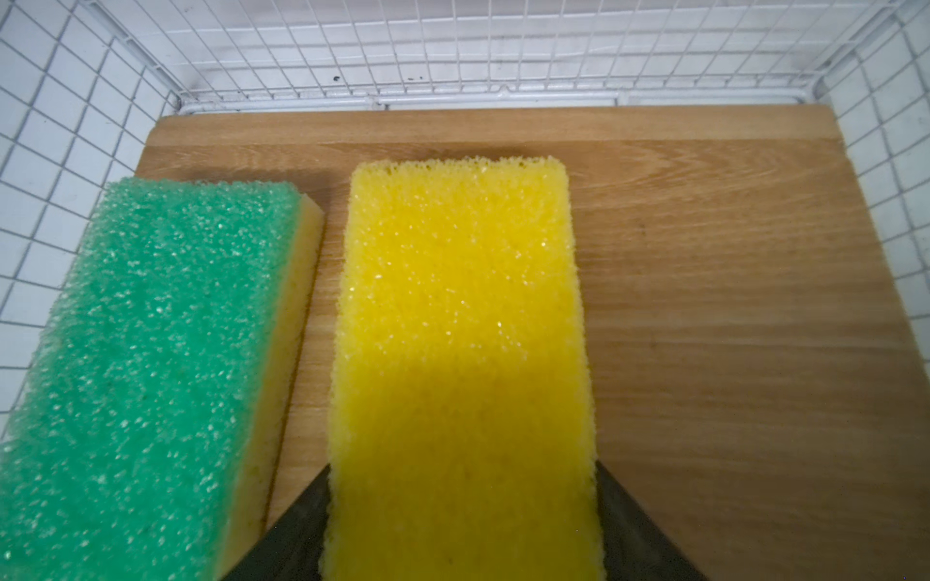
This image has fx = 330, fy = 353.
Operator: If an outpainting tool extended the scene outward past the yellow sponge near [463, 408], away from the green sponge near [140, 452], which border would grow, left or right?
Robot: Right
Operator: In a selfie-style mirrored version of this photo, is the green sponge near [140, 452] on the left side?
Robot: No
